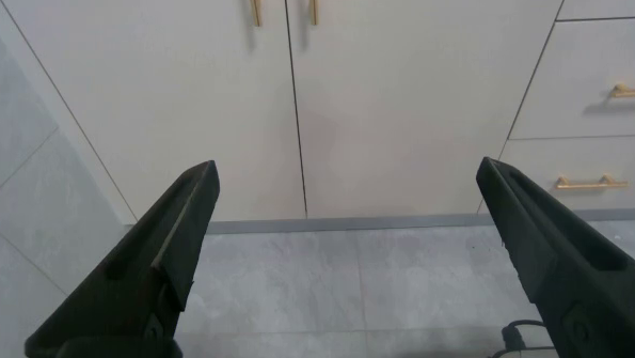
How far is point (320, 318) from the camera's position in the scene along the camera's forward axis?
31.03 inches

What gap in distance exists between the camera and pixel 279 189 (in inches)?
30.07

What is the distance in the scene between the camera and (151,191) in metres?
0.740

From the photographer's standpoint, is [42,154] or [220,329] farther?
[220,329]

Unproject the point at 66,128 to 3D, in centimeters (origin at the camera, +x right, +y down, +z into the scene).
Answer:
(-44.6, -8.9, 61.3)

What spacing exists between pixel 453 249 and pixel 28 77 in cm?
94.7

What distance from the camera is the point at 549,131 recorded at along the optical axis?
67.7 centimetres

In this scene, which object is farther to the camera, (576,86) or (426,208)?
(426,208)

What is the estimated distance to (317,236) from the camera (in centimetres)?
93.5

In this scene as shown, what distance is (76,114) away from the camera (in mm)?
598

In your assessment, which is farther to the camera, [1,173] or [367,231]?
[367,231]

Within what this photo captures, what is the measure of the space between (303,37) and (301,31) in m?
0.010

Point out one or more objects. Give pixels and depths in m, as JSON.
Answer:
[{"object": "double cabinet doors", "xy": [294, 97], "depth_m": 0.606}]

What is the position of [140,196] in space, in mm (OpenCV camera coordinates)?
(-384, 37, 747)

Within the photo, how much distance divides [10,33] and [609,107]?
102.4 cm

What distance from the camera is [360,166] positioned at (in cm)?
72.7

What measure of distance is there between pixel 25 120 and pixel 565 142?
0.988 metres

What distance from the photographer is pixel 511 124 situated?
66.0 centimetres
